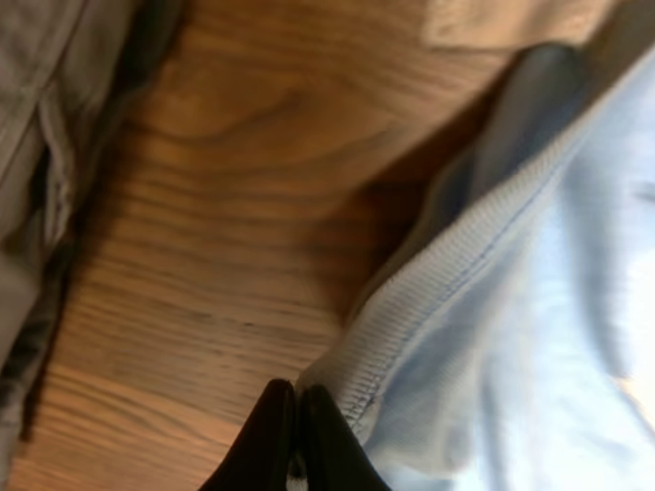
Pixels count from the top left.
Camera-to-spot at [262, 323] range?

Seen from the camera, the spot at [262, 323] lies at a depth of 153 millimeters.

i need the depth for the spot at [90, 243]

The distance from the camera to the spot at [90, 243] is 146 millimeters.

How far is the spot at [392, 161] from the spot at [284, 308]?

Straight-line distance, the spot at [392, 161] to the spot at [284, 308]: 60 millimeters.

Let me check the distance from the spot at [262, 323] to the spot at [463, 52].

The distance of the spot at [262, 323] from the spot at [463, 52] is about 104 millimeters.

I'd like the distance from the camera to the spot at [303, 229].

The camera is separated from the spot at [303, 229] by 141 millimeters.

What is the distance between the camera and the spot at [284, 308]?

Along the camera's viewing axis, the spot at [284, 308] is 151 millimeters out.

